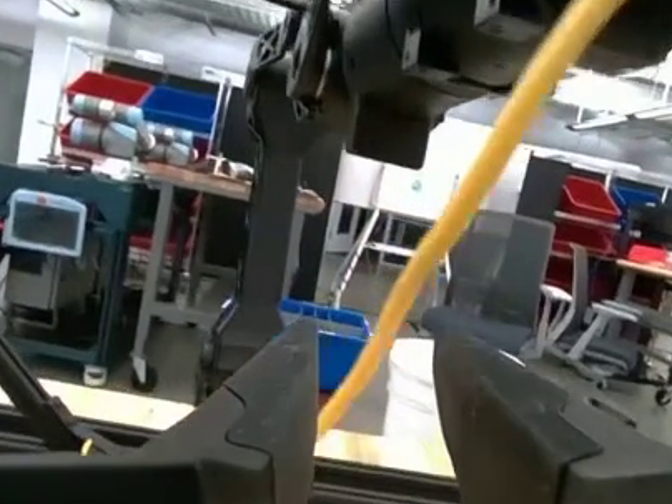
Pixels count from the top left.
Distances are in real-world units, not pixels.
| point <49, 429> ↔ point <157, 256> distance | 199 centimetres. |
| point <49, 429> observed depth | 47 centimetres. |
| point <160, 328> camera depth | 287 centimetres. |
